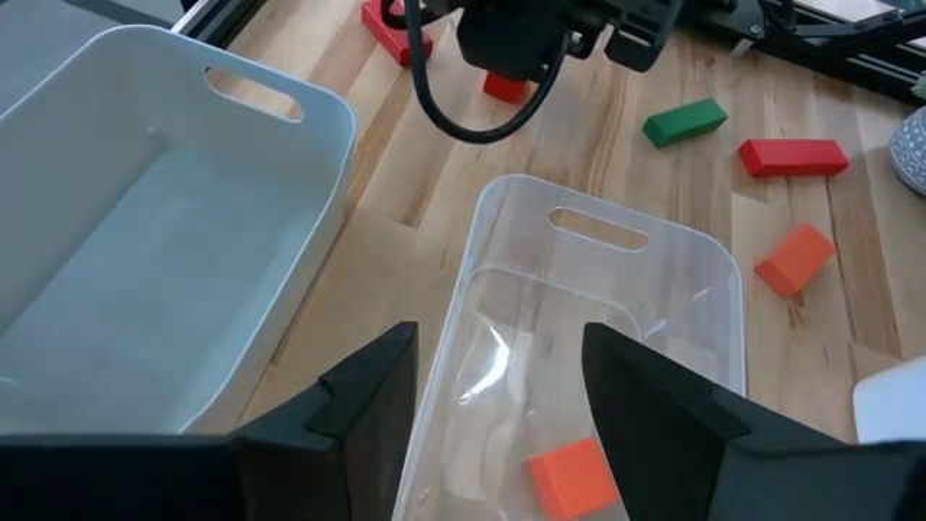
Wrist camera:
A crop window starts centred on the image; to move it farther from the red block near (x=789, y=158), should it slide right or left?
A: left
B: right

A

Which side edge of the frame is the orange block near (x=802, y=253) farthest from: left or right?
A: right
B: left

B

